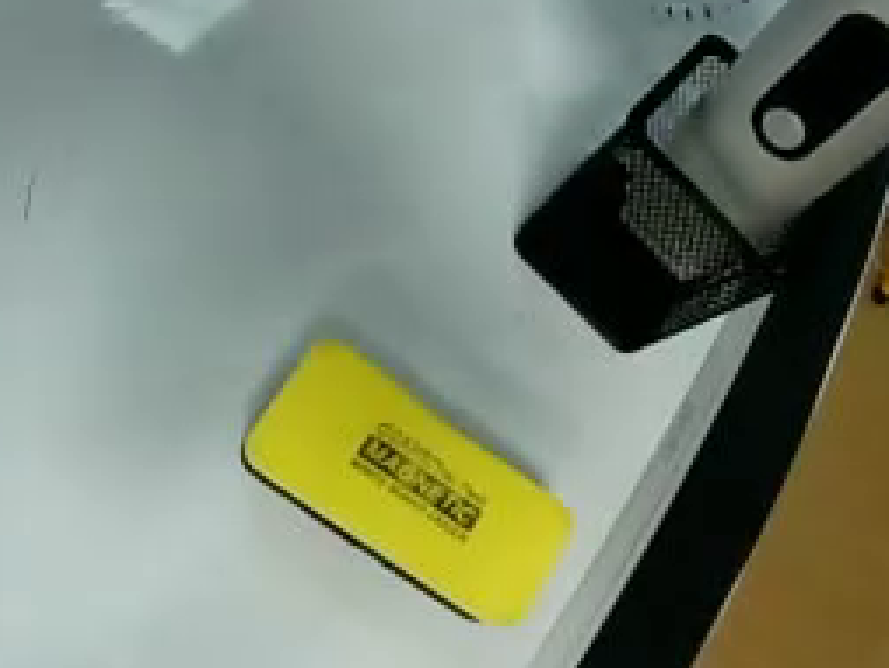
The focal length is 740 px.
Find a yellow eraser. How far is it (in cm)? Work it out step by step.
Pixel: (348, 442)
Edge pixels: (278, 391), (544, 585)
Size in pixels = sqrt((544 - 278)^2 + (585 - 391)^2) = 329 px
Actual size ≈ 11.1 cm
Distance = focal length * actual size / size in pixels = 740 * 11.1 / 329 = 25.0 cm
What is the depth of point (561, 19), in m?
0.330
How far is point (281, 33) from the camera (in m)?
0.278
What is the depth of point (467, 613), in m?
0.243
